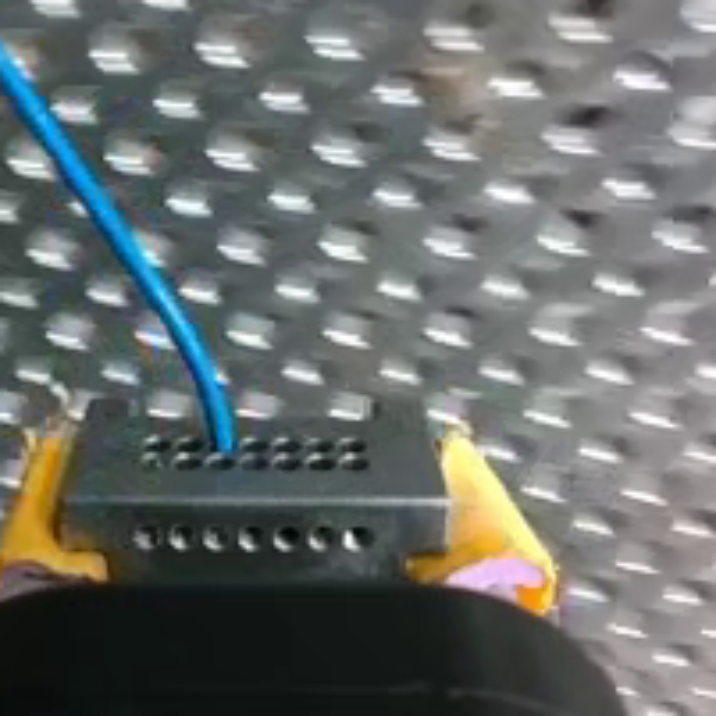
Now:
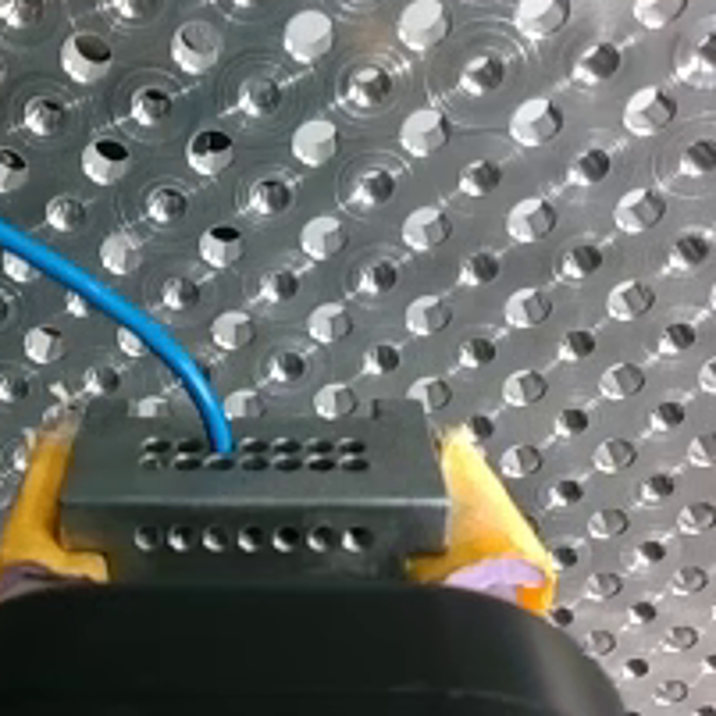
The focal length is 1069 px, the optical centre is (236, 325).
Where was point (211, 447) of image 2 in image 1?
on the gripper
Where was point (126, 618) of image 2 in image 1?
on the gripper
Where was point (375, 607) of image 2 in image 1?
on the gripper
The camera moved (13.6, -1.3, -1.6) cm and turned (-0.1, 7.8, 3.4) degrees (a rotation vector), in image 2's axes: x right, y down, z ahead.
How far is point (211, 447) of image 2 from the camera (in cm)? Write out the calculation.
Match in image 1: it moves with the camera, so can't triangulate
Depth by eye ≈ 12.2 cm
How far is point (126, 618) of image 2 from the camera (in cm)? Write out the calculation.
Match in image 1: it moves with the camera, so can't triangulate
Depth by eye ≈ 8.2 cm
